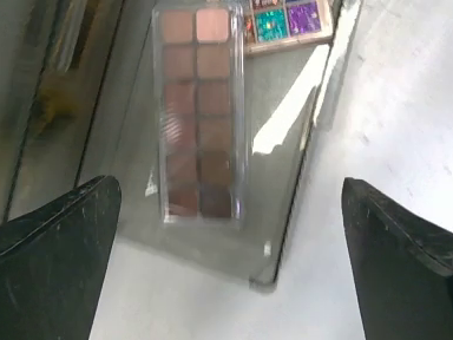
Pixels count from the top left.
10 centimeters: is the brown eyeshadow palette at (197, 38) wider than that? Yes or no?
no

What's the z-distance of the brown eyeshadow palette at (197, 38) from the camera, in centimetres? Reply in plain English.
In this image, the depth of the brown eyeshadow palette at (197, 38) is roughly 26.9 centimeters.

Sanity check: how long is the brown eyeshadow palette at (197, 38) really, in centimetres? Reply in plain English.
A ruler laid along the brown eyeshadow palette at (197, 38) would read about 12.7 centimeters.

